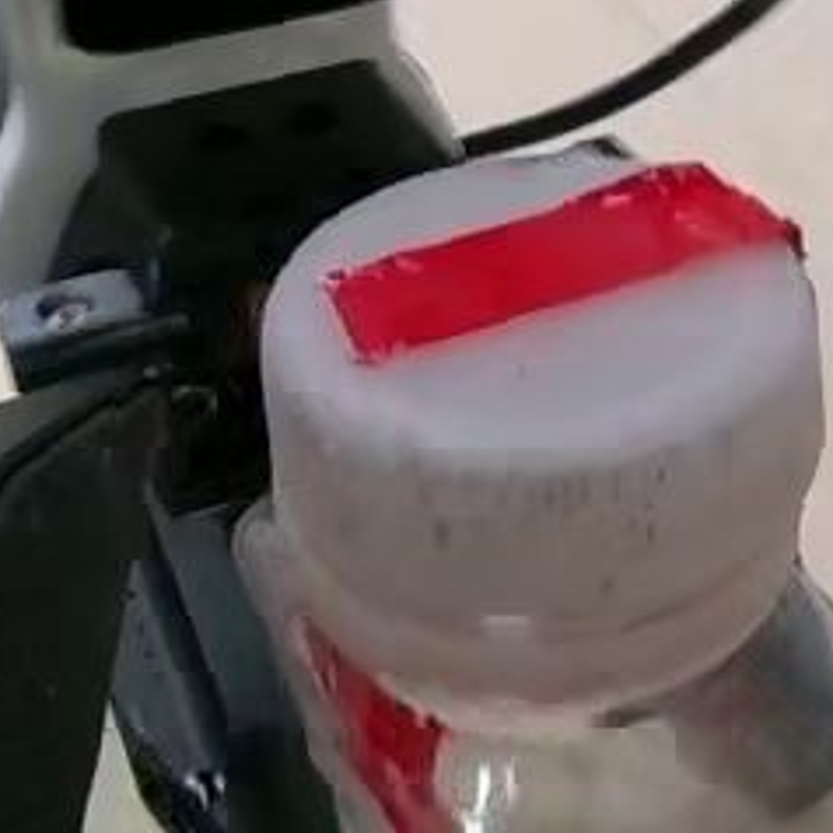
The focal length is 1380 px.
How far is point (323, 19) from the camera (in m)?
0.154
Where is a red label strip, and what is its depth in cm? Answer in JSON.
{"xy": [635, 229], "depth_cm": 9.8}
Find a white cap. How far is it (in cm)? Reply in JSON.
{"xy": [544, 509], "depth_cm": 8.3}
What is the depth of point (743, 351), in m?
0.090
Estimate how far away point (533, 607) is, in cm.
8.6
